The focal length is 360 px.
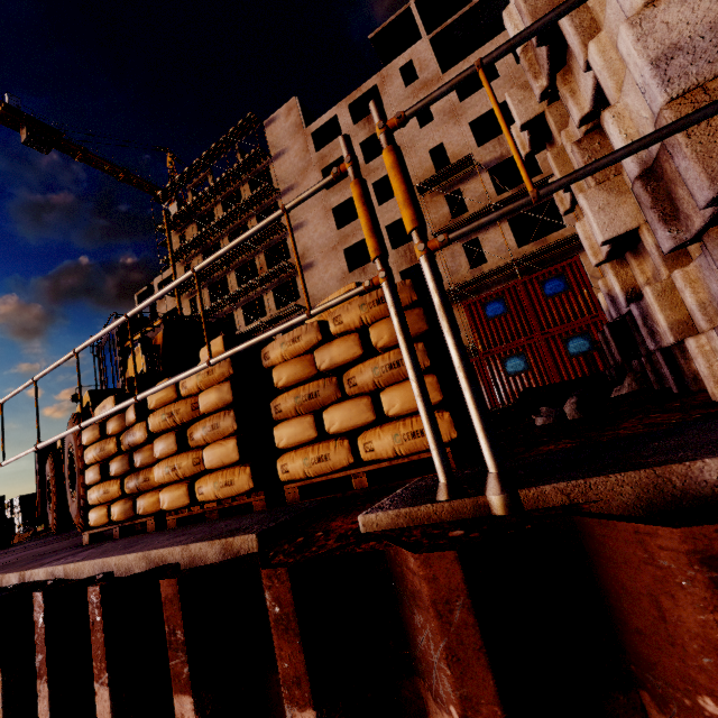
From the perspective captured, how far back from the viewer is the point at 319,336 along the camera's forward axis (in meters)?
2.37

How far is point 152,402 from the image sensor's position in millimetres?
2955

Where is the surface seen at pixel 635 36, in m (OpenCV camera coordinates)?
(1.01, -1.18, 1.31)

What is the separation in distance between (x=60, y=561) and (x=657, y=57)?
13.2ft

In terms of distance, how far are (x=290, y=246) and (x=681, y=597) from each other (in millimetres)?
34308

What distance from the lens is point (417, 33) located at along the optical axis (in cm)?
3088

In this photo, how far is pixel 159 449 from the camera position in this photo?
287 centimetres

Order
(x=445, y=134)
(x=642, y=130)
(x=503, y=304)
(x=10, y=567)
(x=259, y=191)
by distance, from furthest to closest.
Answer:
(x=259, y=191) → (x=445, y=134) → (x=503, y=304) → (x=10, y=567) → (x=642, y=130)

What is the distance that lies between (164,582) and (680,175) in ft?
8.16

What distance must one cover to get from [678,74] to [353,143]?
3353 centimetres

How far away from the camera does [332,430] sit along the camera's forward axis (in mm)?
2209

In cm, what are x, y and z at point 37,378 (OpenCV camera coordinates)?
(-235, 14, 263)

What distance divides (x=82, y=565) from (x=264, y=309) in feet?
123

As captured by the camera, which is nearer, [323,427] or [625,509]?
[625,509]

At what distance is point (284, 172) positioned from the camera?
110ft

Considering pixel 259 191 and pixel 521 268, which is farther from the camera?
pixel 259 191

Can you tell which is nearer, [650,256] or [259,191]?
[650,256]

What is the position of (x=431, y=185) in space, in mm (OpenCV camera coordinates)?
(5174, -12395, 25672)

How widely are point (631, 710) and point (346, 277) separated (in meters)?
29.6

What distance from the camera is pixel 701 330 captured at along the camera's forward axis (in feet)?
6.53

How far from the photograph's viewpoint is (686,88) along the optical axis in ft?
4.02

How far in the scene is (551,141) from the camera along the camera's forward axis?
11.7ft

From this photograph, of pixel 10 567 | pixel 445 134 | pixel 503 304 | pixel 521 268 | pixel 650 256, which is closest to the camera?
pixel 650 256
